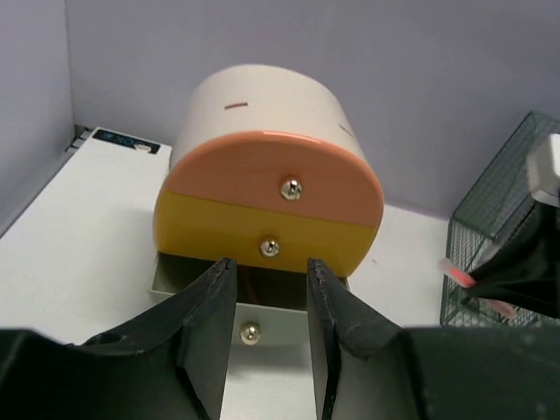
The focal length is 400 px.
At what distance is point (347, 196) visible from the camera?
0.379 m

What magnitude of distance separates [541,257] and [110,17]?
64.1 centimetres

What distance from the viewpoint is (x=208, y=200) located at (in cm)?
36.8

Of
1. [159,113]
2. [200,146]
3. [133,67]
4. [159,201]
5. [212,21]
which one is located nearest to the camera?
[200,146]

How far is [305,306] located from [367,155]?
0.387 m

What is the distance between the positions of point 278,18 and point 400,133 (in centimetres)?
28.0

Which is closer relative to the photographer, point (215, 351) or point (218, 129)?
point (215, 351)

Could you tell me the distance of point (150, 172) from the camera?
0.654m

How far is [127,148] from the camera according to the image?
0.687 meters

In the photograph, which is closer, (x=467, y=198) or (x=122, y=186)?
(x=122, y=186)

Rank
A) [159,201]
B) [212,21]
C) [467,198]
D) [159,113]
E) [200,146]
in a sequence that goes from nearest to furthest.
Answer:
1. [200,146]
2. [159,201]
3. [212,21]
4. [159,113]
5. [467,198]

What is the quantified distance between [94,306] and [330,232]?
11.01 inches

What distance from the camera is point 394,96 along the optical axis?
657mm

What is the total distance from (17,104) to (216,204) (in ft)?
1.187

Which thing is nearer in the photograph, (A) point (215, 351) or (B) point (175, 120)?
(A) point (215, 351)

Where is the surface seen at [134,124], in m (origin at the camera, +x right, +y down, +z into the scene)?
(-0.259, -0.153, 0.714)

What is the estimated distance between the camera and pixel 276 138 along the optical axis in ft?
1.108

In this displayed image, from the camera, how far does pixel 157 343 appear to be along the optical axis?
0.224 feet

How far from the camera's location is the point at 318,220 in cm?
39.2

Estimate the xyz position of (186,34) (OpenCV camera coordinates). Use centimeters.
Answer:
(-14.4, -27.0, 61.6)

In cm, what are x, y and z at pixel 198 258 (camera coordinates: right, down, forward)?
(-8.6, 5.1, 41.7)

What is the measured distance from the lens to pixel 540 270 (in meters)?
0.292

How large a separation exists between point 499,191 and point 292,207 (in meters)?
0.533
